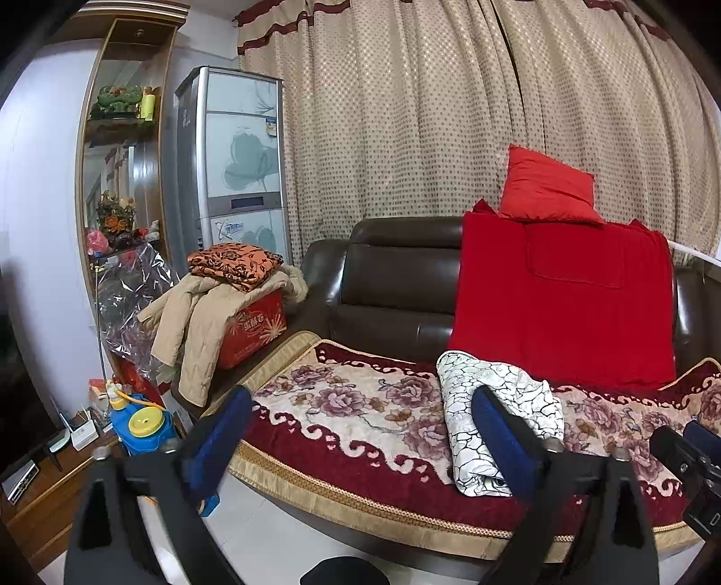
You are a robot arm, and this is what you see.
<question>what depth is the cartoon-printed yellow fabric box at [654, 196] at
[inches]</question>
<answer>I can't answer that: there isn't a cartoon-printed yellow fabric box in the photo.</answer>
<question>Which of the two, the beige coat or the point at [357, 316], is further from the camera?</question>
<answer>Of the beige coat and the point at [357, 316], the more remote from the camera is the point at [357, 316].</answer>
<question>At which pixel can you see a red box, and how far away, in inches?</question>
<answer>[254, 329], 31.3 in</answer>
